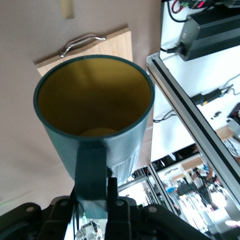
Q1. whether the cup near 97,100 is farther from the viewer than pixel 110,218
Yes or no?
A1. yes

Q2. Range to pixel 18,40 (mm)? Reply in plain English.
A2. The distance from the camera to pixel 18,40 is 384 millimetres.

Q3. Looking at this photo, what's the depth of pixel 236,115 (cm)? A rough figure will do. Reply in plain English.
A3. In camera coordinates, pixel 236,115 has a depth of 144 centimetres.

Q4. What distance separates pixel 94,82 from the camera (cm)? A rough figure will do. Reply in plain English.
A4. The range from the camera to pixel 94,82 is 16 centimetres.

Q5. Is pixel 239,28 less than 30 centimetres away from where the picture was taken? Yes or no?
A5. no

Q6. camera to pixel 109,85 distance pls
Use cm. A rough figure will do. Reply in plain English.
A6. From the viewpoint of this photo, pixel 109,85 is 17 centimetres away.

